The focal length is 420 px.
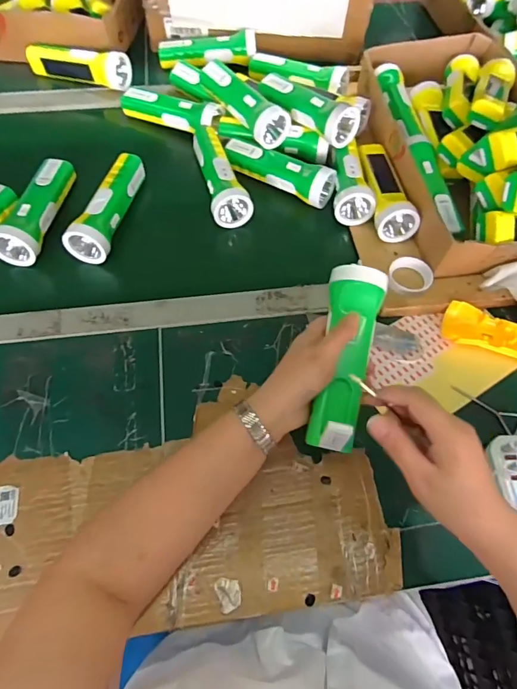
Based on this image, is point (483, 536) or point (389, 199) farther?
point (389, 199)

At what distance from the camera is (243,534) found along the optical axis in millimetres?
394

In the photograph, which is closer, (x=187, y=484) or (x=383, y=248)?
(x=187, y=484)

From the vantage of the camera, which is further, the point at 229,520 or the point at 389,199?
the point at 389,199

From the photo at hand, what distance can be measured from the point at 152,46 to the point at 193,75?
0.166m

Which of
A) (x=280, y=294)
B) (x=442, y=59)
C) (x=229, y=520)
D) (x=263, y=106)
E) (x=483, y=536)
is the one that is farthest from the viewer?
(x=442, y=59)

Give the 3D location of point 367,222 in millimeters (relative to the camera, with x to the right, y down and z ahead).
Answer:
(150, -168, 587)

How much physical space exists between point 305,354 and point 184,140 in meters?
0.472

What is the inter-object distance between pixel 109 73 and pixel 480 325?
68.3 cm

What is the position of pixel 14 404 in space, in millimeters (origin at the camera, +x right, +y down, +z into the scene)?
(-259, 64, 452)

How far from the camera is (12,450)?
1.399 ft

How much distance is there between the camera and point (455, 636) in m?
0.865

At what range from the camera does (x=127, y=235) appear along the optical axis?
0.605 metres

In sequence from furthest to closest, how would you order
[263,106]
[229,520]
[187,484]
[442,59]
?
[442,59] > [263,106] > [229,520] > [187,484]

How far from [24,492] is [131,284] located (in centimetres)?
29.5

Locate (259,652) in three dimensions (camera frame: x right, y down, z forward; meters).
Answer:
(0.001, 0.262, 0.361)

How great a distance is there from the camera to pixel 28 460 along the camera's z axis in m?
0.423

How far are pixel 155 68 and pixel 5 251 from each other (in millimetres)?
498

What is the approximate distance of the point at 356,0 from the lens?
2.263 ft

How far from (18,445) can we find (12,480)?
35mm

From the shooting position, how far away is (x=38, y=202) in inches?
21.79

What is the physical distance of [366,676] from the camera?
356 millimetres

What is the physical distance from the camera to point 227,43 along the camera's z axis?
2.412ft
